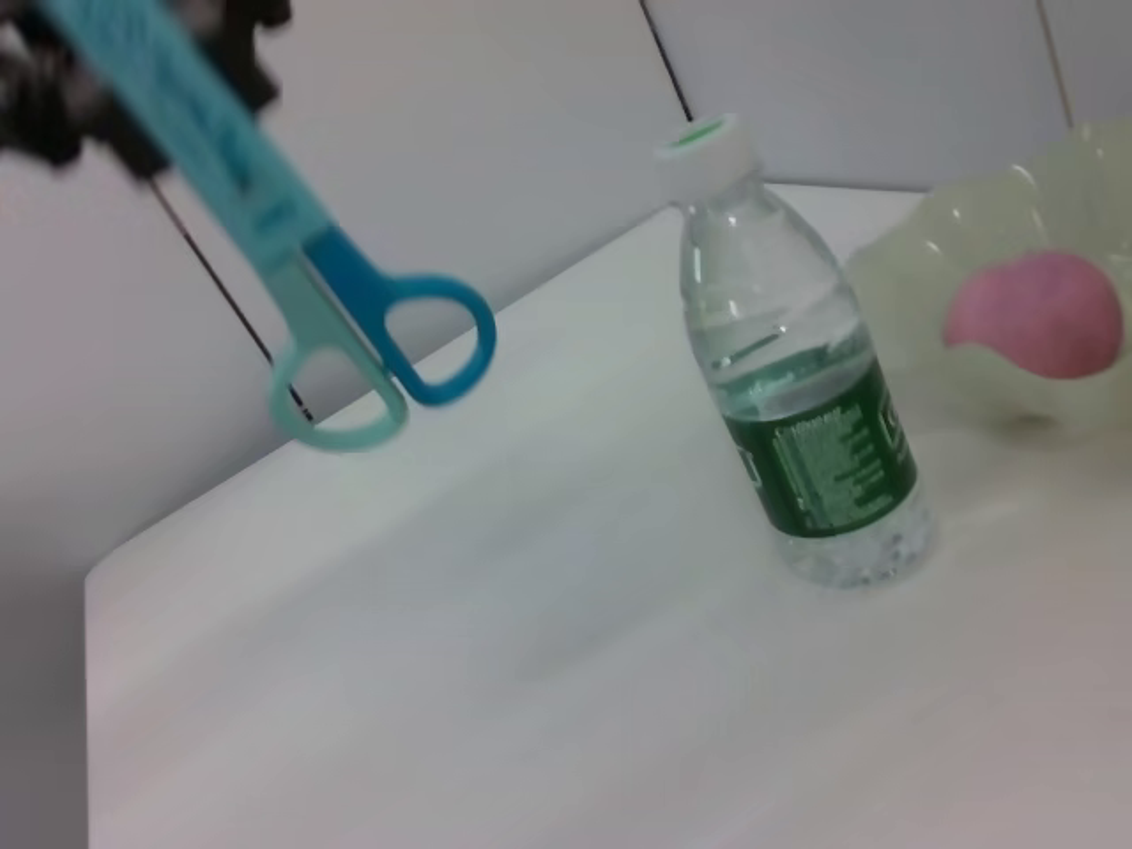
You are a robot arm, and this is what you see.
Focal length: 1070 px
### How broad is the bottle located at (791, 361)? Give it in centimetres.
5.8

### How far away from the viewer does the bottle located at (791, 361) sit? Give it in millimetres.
363

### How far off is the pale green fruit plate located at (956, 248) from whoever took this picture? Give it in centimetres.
54.2

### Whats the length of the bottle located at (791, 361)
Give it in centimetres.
18.1

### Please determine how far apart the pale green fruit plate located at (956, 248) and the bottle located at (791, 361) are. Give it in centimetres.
22.4

